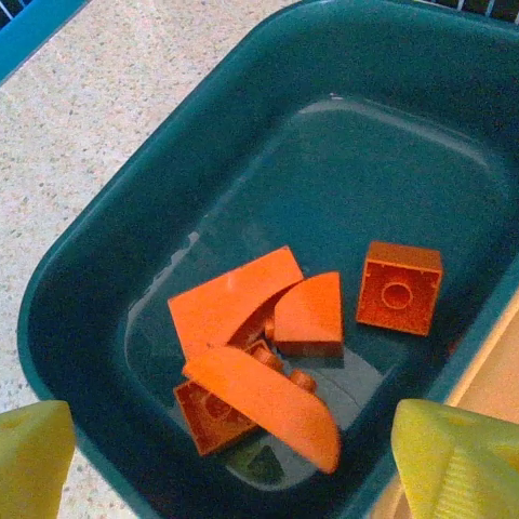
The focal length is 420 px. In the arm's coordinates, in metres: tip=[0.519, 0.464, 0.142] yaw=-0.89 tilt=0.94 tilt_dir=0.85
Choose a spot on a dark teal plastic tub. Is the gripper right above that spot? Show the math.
Dark teal plastic tub: at (83, 270)
Where the gripper would land: (269, 439)
Gap right in the image ≈ -0.089 m
Gap up in the image ≈ 0.079 m
Image right, in the arm's axes = (cos(yaw), sin(yaw)) = (cos(-0.89), sin(-0.89)) = (0.629, -0.777)
Image up, in the arm's axes = (-sin(yaw), cos(yaw)) = (0.777, 0.629)
Move = gap right × image right + gap up × image up = -0.089 × (0.629, -0.777) + 0.079 × (0.777, 0.629) = (0.005, 0.119) m
New position = tip + move = (0.519, 0.464) + (0.005, 0.119) = (0.524, 0.583) m
Length of the move = √(0.005² + 0.119²) = 0.119 m
Lined up (within 0.02 m)? 0.119 ≥ 0.02, so no
